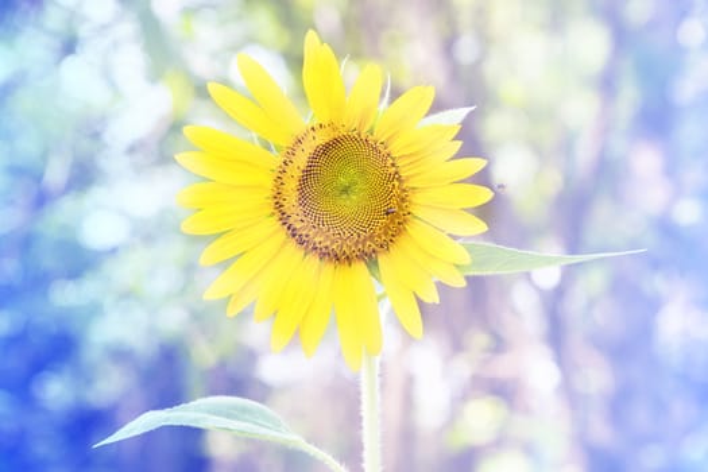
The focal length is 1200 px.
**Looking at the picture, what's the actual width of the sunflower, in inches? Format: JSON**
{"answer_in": 5.4}

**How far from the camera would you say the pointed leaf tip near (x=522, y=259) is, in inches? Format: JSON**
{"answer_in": 19.7}

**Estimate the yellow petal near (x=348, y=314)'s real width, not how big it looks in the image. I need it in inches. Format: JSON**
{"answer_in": 0.4}

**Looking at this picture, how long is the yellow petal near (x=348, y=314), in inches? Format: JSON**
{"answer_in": 1.8}

